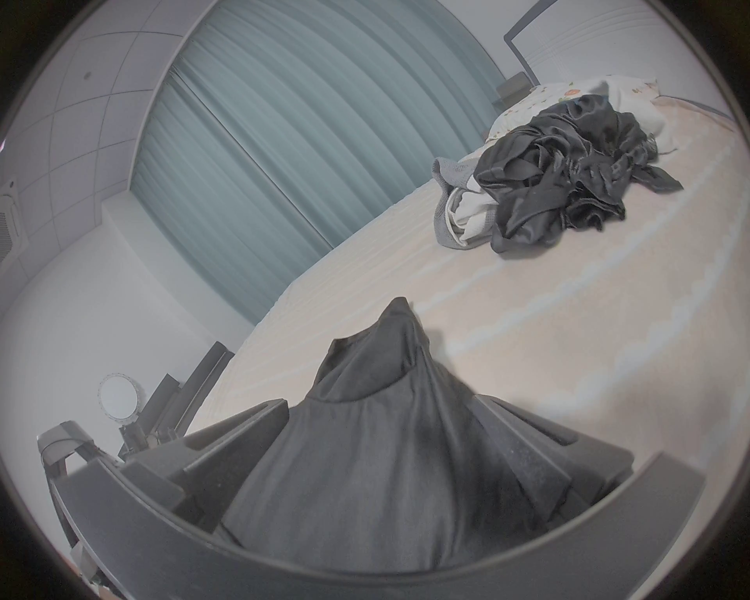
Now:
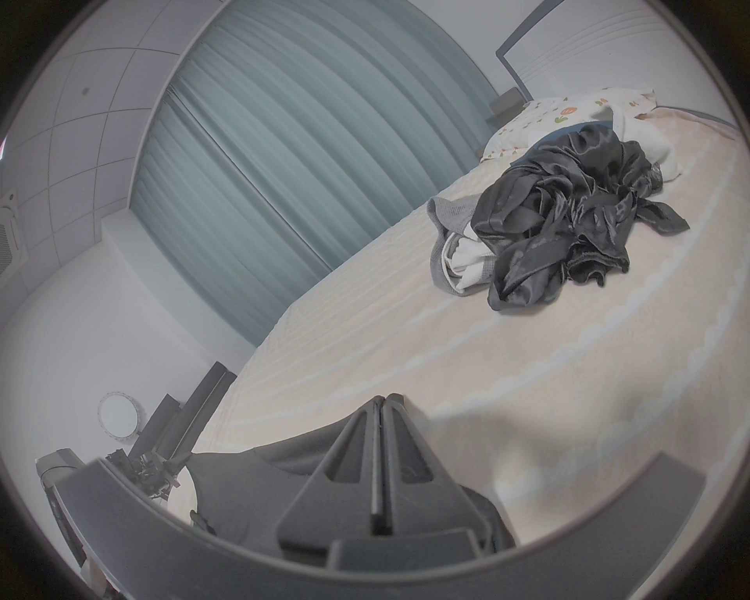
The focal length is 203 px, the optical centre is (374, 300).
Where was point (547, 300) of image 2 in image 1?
[549, 243]
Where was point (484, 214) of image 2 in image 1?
[486, 164]
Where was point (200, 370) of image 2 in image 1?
[200, 350]
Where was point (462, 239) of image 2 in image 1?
[465, 193]
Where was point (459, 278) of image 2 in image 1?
[463, 231]
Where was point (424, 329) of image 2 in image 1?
[427, 280]
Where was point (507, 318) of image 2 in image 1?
[510, 262]
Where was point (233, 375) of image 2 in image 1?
[232, 354]
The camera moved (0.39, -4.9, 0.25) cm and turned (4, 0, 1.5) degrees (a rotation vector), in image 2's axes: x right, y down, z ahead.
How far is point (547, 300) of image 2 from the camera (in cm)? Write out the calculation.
Match in image 1: (549, 243)
Lens distortion: too large to triangulate
Estimated depth ≈ 15.8 cm
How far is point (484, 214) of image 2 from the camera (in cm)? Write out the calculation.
Match in image 1: (486, 164)
Lens distortion: too large to triangulate
Estimated depth ≈ 19.1 cm
